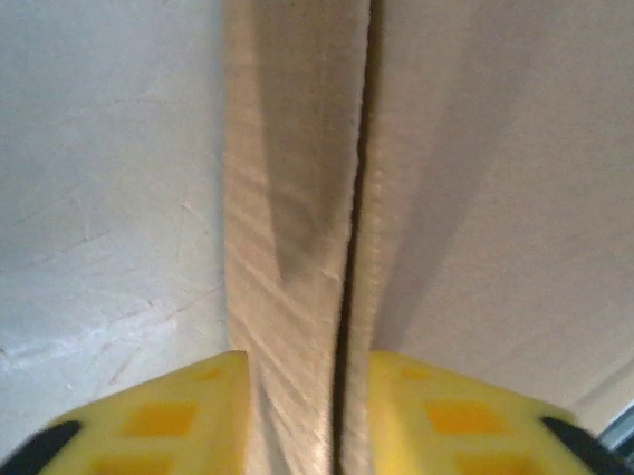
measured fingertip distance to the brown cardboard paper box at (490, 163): 12.6cm
